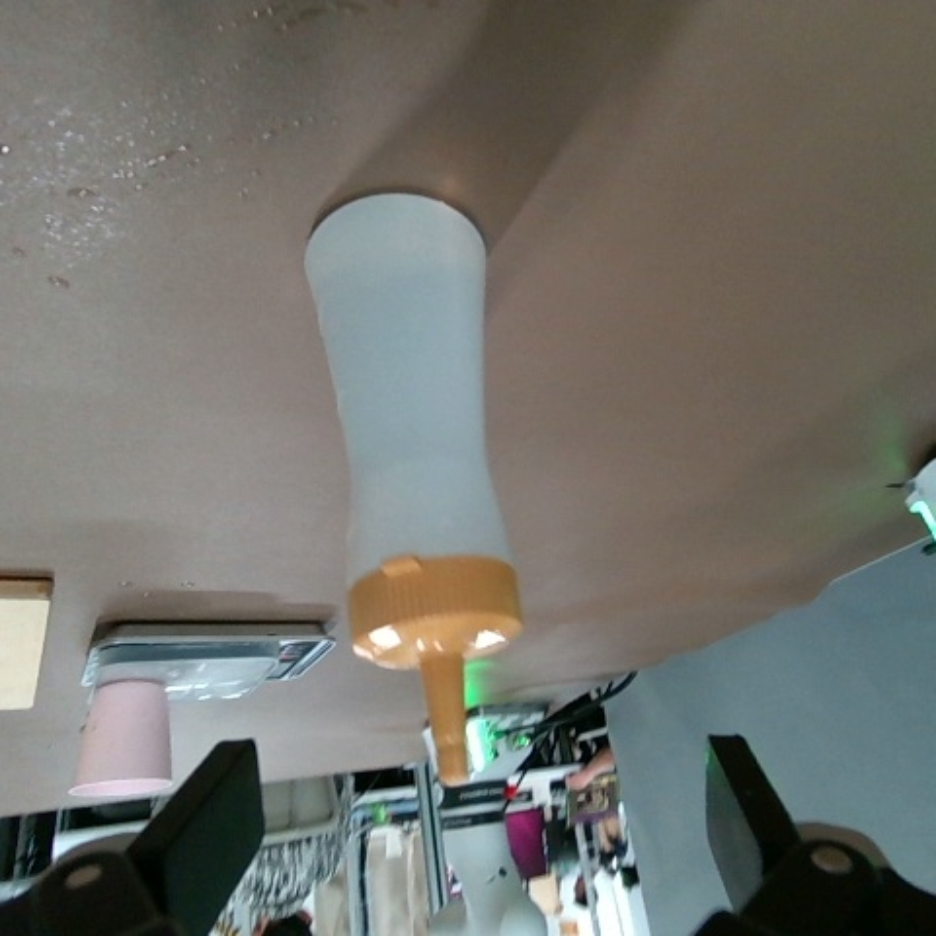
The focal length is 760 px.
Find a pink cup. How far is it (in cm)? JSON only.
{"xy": [121, 738], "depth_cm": 61.3}
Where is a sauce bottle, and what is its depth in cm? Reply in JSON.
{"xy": [404, 468], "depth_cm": 23.3}
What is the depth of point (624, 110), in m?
0.259
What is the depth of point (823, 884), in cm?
9.8
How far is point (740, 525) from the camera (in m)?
0.676
